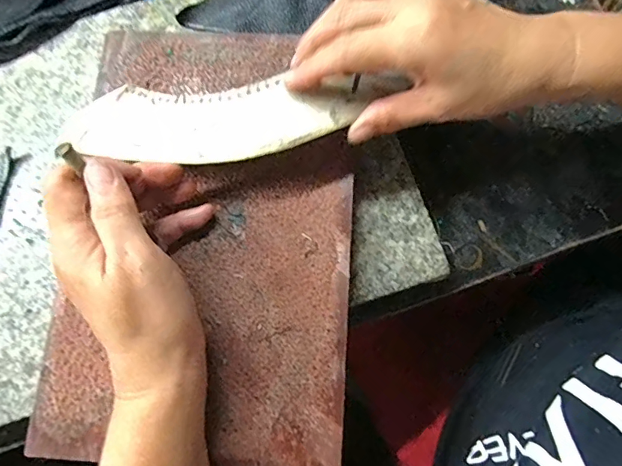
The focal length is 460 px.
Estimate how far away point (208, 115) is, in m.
0.276
